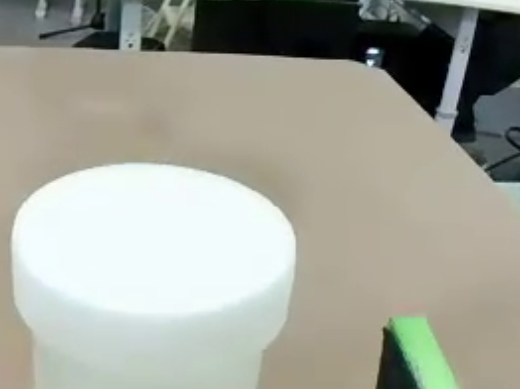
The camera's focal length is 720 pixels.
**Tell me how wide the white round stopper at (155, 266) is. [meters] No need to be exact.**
The width of the white round stopper at (155, 266) is 0.04 m.

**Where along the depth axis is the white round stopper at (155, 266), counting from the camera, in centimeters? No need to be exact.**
The white round stopper at (155, 266) sits 11 cm from the camera.

